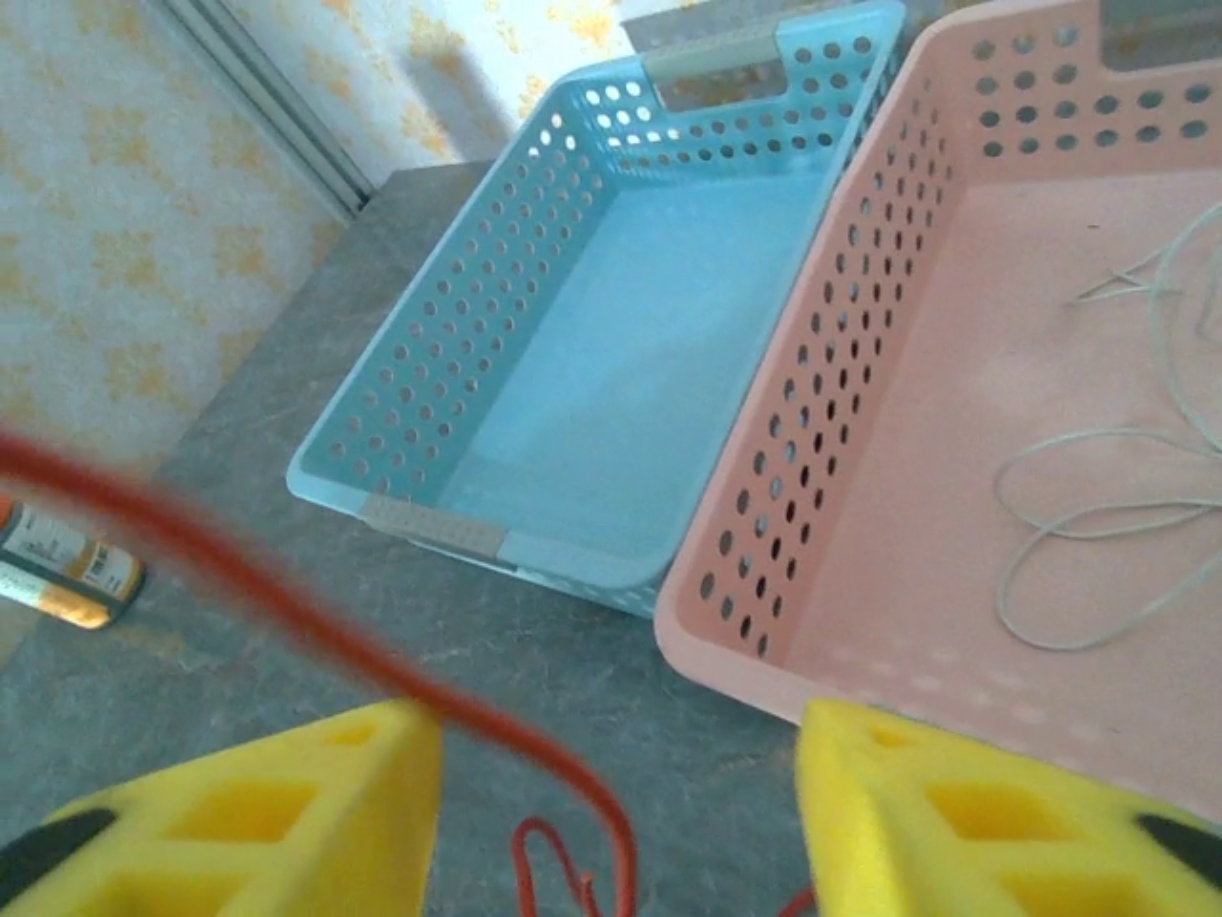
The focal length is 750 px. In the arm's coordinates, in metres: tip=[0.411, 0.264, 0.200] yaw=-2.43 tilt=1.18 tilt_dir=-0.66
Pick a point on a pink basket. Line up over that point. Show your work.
Pink basket: at (802, 440)
Where the gripper would land: (888, 915)
Error right in the image ≈ 0.011 m (as if seen from straight overhead; perspective puts the point's pixel left of the landing spot)
Error up in the image ≈ 0.138 m
Image right, in the arm's axes = (cos(yaw), sin(yaw)) = (cos(-2.43), sin(-2.43)) = (-0.757, -0.653)
Image up, in the arm's axes = (-sin(yaw), cos(yaw)) = (0.653, -0.757)
Move = error right * image right + error up * image up = 0.011 * (-0.757, -0.653) + 0.138 * (0.653, -0.757) = (0.082, -0.112) m
Target = tip + move = (0.411, 0.264) + (0.082, -0.112) = (0.493, 0.152) m
Length of the move = sqrt(0.082^2 + (-0.112)^2) = 0.139 m
Lined up already (within 0.02 m)? 0.139 >= 0.02, so no
